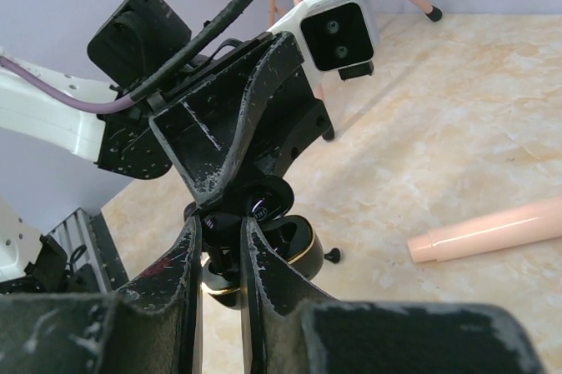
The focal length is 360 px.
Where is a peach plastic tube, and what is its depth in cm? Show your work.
Location: (550, 219)
Opposite edges: (497, 213), (506, 248)
Size in pixels = √((506 − 497)² + (248 − 213)²) = 36 px
Actual size ≈ 3.1 cm
Depth = focal length × actual size / size in pixels = 360 × 3.1 / 36 = 31.0 cm
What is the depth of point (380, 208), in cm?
42.7
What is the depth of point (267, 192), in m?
0.162
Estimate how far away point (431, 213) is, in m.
0.390
